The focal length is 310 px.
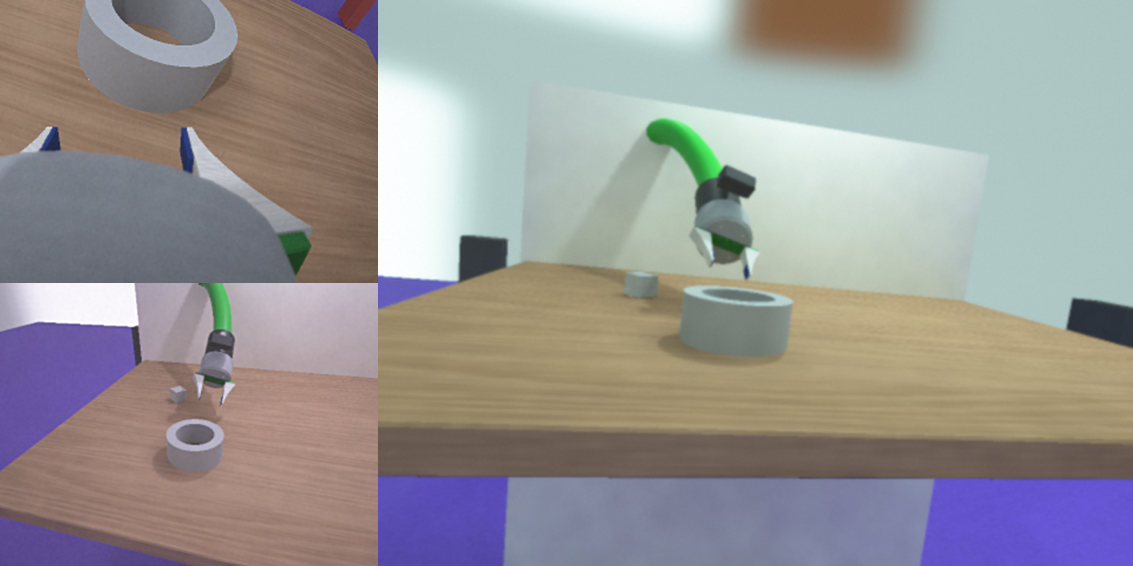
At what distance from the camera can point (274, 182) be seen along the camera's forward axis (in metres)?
0.218

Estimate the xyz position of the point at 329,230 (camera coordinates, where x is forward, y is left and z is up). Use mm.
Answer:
(216, -108, -71)

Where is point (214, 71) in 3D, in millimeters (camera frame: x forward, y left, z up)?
(194, -17, 45)

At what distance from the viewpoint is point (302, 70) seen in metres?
0.307

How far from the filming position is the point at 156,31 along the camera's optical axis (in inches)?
9.92

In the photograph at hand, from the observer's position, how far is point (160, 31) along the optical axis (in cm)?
25.4

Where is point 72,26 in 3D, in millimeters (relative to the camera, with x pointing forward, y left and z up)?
(219, 92, 91)

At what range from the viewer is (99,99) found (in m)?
0.196

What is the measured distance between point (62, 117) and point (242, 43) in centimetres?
19.2

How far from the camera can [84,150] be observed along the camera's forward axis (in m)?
0.175

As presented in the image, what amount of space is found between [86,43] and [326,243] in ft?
0.732

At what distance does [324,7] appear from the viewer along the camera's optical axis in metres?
2.341

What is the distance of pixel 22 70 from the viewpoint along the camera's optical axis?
0.182m

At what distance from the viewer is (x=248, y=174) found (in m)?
0.213
